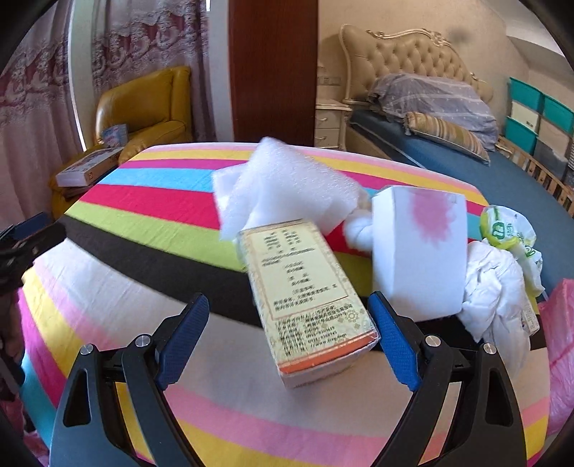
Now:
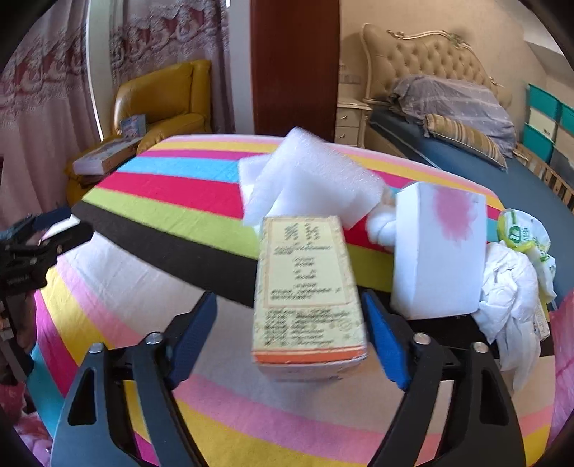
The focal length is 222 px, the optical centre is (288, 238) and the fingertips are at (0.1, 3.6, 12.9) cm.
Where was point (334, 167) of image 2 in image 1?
[308, 175]
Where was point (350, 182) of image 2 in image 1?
[325, 189]
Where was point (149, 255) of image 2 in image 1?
[131, 269]
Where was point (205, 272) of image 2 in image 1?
[186, 285]
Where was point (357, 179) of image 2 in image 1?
[331, 186]
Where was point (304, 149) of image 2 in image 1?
[277, 159]
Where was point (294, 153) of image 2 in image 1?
[267, 164]
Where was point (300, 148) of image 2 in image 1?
[273, 158]
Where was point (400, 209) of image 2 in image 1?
[376, 214]
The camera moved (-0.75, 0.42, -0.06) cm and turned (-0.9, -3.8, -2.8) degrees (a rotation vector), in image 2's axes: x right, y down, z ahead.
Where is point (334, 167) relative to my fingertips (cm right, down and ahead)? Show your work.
Match in image 1: (308, 175)
Lens distortion: small
Without the rotation = (308, 175) rotated by (0.9, 3.8, 2.8) degrees = (326, 172)
Shift in x = 326 − 334 = -8 px, too small to triangulate
Estimated depth ≈ 14.4 cm
Right of the camera ≈ 3.2 cm
Down from the camera ≈ -4.8 cm
From the fingertips = (right, down, depth) − fingertips = (3.2, -4.8, 14.4) − (0.1, 3.6, 12.9) = (3.1, -8.4, 1.5) cm
Between the fingers? no
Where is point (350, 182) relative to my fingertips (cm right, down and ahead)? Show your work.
Match in image 1: (325, 189)
Lens distortion: small
Without the rotation = (325, 189) rotated by (0.9, 3.8, 2.8) degrees = (343, 187)
Shift in x = 343 − 350 = -7 px, too small to triangulate
Estimated depth ≈ 14.6 cm
Right of the camera ≈ 4.3 cm
Down from the camera ≈ -3.9 cm
From the fingertips = (right, down, depth) − fingertips = (4.3, -3.9, 14.6) − (0.1, 3.6, 12.9) = (4.2, -7.5, 1.7) cm
Between the fingers? no
